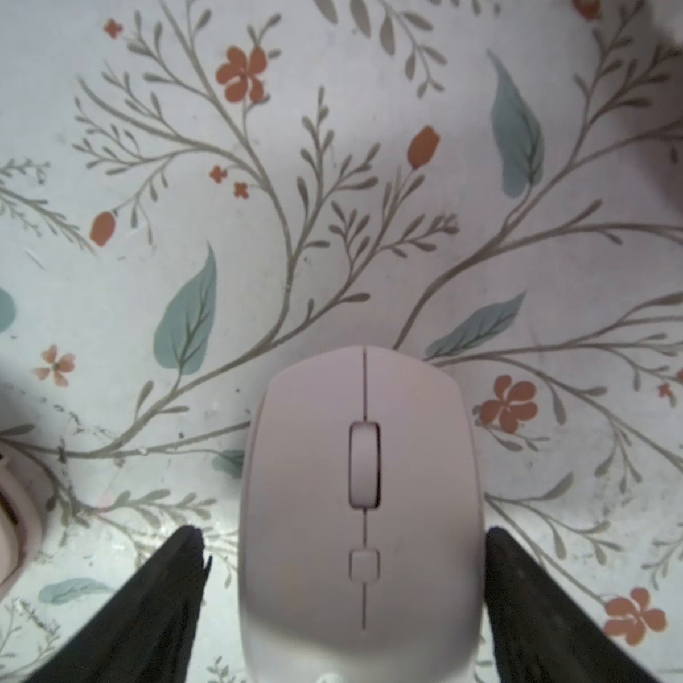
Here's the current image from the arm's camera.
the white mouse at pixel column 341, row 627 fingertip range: 1.9cm.
